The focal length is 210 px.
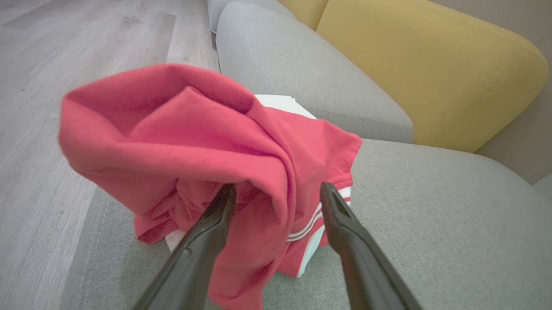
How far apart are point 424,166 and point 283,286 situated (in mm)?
415

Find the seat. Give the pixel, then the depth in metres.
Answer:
(431, 215), 0.333 metres

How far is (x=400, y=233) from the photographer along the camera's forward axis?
28.1 centimetres

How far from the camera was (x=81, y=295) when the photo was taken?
0.165 m

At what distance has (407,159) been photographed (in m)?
0.448

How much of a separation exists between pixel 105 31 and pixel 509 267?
6.097 feet

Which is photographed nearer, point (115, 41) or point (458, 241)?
point (458, 241)

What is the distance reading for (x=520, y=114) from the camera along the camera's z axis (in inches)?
27.15

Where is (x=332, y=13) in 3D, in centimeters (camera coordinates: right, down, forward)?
(35.1, -87.4, 131.9)

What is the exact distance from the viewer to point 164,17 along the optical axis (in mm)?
1709

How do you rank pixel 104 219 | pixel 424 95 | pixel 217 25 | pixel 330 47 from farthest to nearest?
pixel 217 25 > pixel 330 47 > pixel 424 95 > pixel 104 219

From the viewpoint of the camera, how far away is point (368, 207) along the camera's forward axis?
0.971ft

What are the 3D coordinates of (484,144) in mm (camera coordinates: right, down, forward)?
(741, -39, 749)

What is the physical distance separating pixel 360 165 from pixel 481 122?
2.033ft

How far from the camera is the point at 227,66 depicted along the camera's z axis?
36.13 inches

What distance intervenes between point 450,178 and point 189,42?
166.1 centimetres

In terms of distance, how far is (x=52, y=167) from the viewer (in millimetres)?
565

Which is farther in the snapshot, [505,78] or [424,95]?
[424,95]
